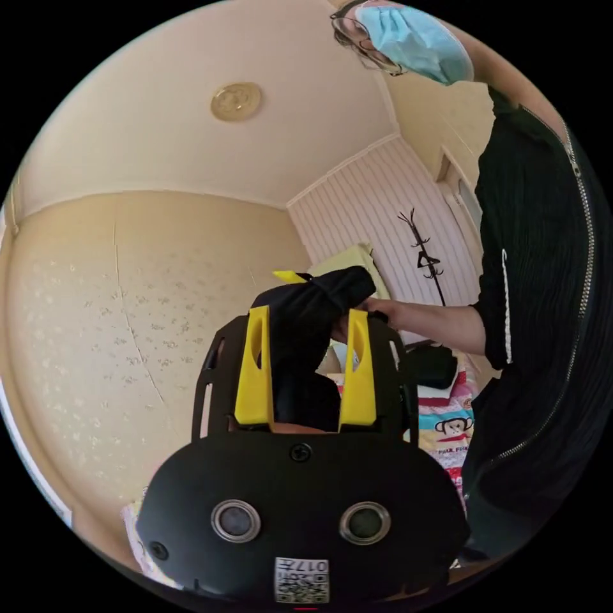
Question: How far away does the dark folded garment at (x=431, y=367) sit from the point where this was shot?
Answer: ~659 millimetres

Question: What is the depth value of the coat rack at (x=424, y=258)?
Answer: ~1720 millimetres

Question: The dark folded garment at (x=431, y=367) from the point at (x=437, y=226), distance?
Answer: ~1784 millimetres

